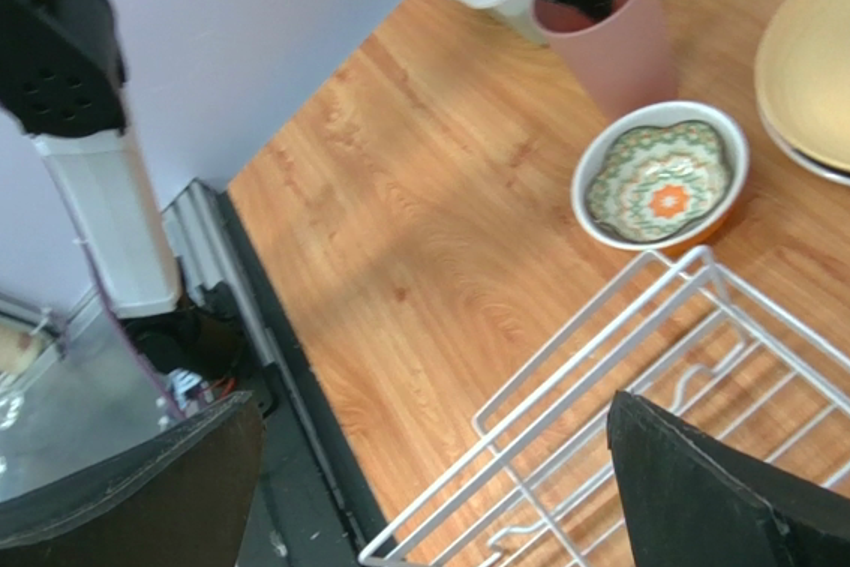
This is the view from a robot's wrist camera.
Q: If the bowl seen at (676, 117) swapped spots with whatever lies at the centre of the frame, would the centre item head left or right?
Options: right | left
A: right
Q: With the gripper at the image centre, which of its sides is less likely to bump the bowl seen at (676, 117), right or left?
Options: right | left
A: left
